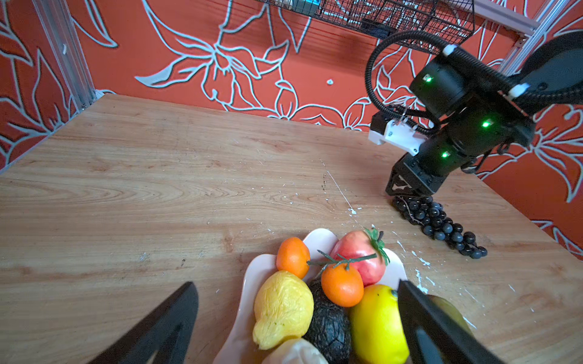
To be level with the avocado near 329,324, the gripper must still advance 54 mm.
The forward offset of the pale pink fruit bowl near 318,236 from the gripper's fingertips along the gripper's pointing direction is 147 mm.
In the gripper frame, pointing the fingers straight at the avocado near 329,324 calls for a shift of 34 mm to the right and 122 mm down.
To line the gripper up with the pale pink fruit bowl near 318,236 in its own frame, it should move 32 mm to the right and 102 mm down.
